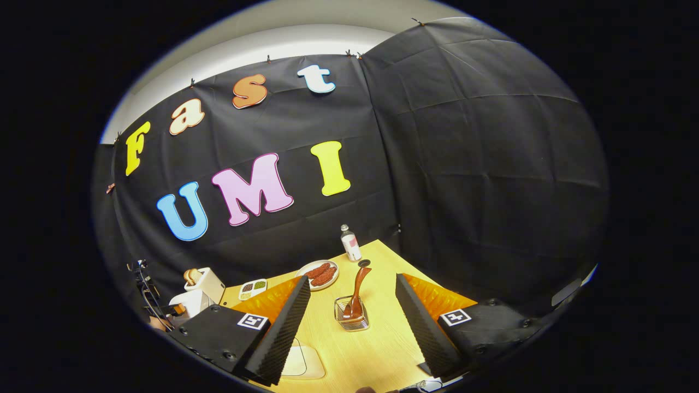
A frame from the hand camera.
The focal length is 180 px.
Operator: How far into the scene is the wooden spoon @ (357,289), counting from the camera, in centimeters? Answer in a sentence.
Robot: The camera sees the wooden spoon @ (357,289) at a depth of 41.0cm.
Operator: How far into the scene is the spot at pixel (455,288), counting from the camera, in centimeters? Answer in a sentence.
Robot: The camera sees the spot at pixel (455,288) at a depth of 75.6cm.
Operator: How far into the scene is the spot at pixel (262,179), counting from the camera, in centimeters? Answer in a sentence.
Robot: The camera sees the spot at pixel (262,179) at a depth of 74.5cm.
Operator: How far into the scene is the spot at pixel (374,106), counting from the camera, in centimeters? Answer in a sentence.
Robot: The camera sees the spot at pixel (374,106) at a depth of 94.8cm.
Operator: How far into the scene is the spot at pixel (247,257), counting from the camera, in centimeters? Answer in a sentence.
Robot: The camera sees the spot at pixel (247,257) at a depth of 74.2cm.
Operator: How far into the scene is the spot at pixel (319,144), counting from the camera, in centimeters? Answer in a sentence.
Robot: The camera sees the spot at pixel (319,144) at a depth of 85.2cm.
